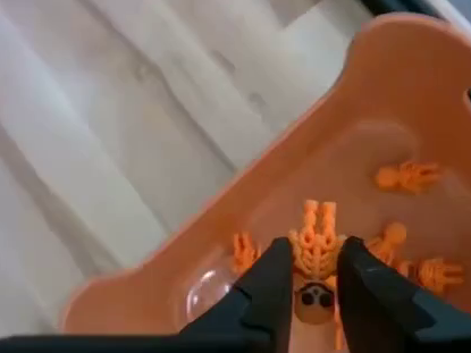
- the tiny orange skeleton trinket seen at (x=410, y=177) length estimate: 35 millimetres
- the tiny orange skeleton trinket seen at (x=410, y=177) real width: 17 millimetres
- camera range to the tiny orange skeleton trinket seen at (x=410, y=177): 206 millimetres
